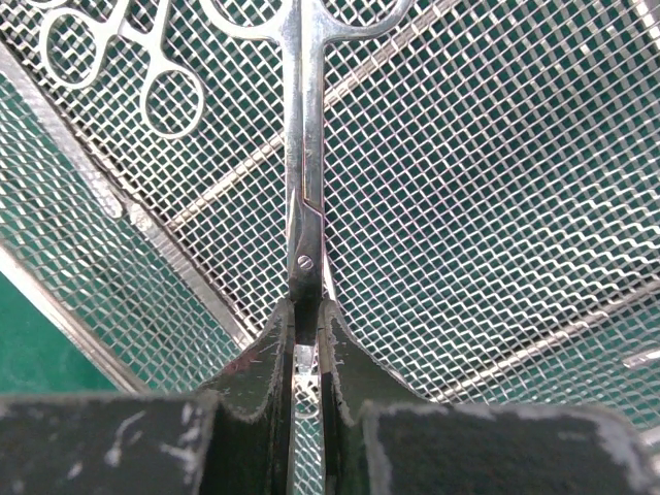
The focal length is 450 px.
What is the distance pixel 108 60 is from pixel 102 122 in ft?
0.089

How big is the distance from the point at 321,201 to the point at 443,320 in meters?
0.118

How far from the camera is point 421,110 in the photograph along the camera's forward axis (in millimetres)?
184

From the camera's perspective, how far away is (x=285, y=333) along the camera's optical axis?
4.34 inches

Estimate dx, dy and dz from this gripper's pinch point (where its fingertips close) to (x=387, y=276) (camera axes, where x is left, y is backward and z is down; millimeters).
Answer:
(-33, -61, -8)

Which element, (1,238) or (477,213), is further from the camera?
(477,213)

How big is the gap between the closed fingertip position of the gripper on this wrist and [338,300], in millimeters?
70

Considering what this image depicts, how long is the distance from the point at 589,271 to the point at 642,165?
49 millimetres

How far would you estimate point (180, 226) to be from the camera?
0.210 metres

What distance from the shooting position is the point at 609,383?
0.193m

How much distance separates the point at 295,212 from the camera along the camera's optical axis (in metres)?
0.125

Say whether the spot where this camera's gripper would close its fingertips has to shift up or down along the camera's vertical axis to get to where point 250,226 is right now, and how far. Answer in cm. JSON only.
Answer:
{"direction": "up", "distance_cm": 3.1}

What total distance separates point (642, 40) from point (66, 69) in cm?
23.2

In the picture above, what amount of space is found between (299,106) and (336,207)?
0.091m

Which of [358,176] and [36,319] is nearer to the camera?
[358,176]

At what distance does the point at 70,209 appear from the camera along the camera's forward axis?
19.2 centimetres

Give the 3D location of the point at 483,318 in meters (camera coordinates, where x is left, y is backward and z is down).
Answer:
(-0.073, -0.214, 0.034)

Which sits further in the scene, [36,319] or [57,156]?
[36,319]

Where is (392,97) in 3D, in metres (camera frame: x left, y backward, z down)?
(-0.025, -0.183, -0.061)

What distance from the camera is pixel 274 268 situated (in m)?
0.215

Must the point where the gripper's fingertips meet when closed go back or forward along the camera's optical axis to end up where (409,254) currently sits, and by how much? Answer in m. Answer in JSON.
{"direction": "forward", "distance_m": 0.056}

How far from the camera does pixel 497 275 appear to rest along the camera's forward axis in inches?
8.05

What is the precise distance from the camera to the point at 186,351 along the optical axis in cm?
20.3

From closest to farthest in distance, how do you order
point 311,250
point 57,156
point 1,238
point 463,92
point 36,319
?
point 311,250 → point 1,238 → point 463,92 → point 57,156 → point 36,319

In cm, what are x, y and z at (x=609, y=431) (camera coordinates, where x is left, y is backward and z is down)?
(-2.1, -3.3, 1.4)

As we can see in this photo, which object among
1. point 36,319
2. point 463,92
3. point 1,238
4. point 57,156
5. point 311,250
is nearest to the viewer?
point 311,250

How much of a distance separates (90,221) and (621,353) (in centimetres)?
24.5
